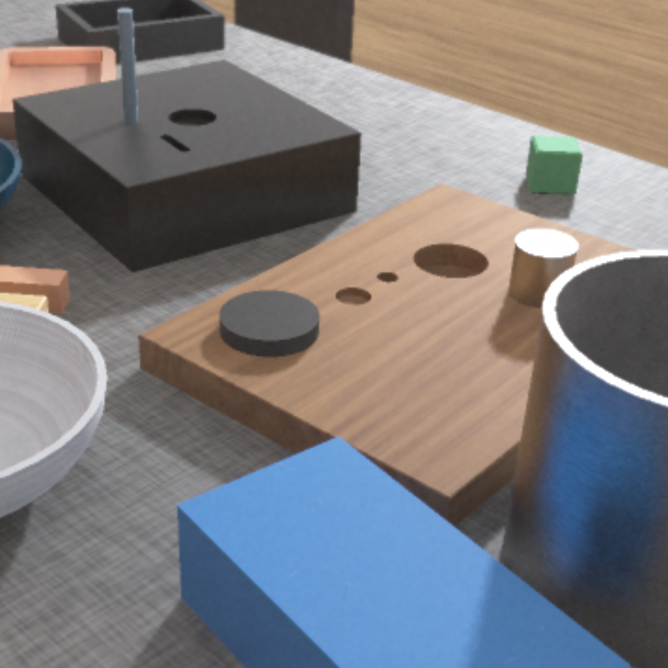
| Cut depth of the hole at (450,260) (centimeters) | 1 |
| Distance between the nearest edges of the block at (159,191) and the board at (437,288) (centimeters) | 3 |
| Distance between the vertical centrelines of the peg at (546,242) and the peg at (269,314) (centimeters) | 12 |
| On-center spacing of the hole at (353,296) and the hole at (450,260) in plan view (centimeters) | 6 |
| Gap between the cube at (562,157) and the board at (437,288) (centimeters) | 5 |
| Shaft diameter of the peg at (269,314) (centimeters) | 4 |
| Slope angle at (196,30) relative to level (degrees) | 90 |
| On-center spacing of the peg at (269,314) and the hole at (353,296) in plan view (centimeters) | 5 |
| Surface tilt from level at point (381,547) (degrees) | 0 |
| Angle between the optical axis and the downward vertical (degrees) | 59 |
